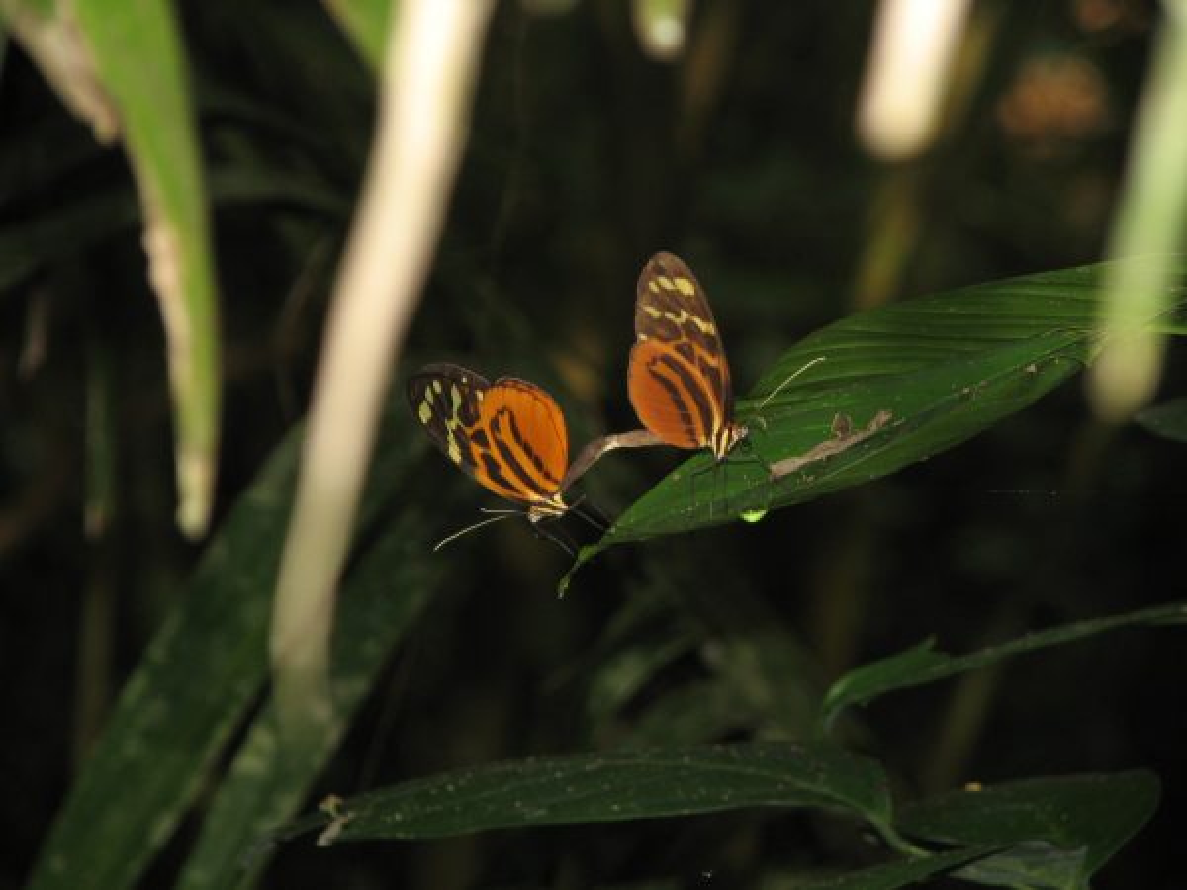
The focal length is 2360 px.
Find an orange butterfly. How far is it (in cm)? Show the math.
Pixel: (681, 362)
Opposite edges: (657, 254), (717, 461)
Span in the image = √((717 − 657)² + (461 − 254)²) = 216 px
Physical span ≈ 4.0 cm
Distance from the camera = focal length × physical span ÷ span in the image = 2360 × 4.0 ÷ 216 = 43.7 cm
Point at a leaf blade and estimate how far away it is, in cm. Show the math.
Pixel: (618, 792)
Opposite edges: (285, 833), (879, 768)
Span in the image = √((879 − 285)² + (833 − 768)²) = 598 px
Physical span ≈ 10.9 cm
Distance from the camera = focal length × physical span ÷ span in the image = 2360 × 10.9 ÷ 598 = 43.0 cm
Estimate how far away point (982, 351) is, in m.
0.404
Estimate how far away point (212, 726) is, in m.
0.543
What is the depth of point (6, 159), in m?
0.587
